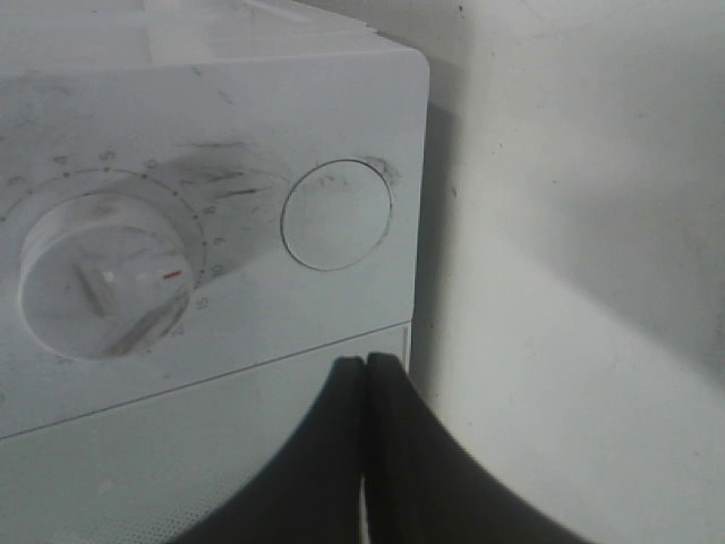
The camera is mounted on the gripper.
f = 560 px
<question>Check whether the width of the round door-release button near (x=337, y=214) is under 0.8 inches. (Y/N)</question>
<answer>N</answer>
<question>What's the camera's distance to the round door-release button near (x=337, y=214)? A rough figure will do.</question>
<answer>Roughly 17 centimeters from the viewpoint.</answer>
